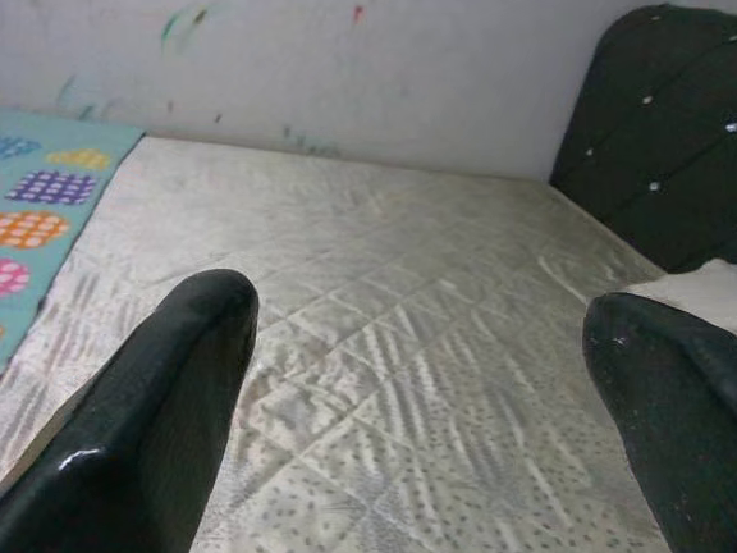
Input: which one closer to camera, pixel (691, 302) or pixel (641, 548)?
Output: pixel (641, 548)
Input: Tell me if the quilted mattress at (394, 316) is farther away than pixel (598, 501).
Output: yes
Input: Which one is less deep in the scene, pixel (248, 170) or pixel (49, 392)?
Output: pixel (49, 392)
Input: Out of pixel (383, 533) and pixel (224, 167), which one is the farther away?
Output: pixel (224, 167)
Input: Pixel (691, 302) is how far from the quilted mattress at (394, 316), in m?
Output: 0.498 metres
